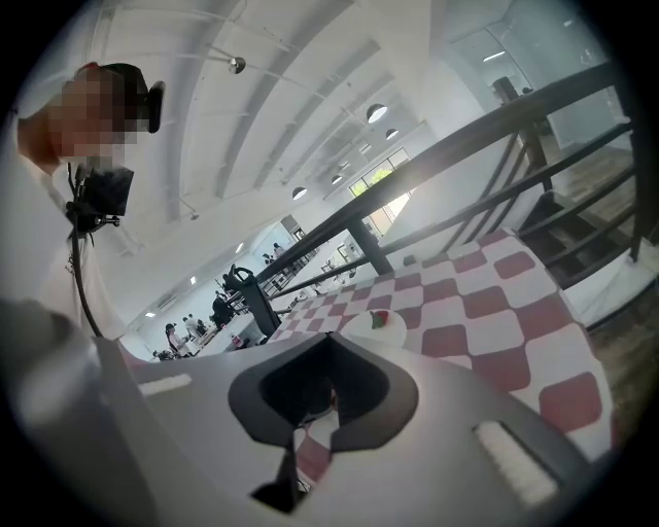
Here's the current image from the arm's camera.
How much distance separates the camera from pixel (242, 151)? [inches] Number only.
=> 134.0
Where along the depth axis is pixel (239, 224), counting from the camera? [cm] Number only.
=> 474.9
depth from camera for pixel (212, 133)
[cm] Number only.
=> 232.8
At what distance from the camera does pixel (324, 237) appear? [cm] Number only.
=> 73.3
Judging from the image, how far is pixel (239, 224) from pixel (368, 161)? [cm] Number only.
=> 586.6
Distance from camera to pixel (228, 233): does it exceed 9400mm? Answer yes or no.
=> no
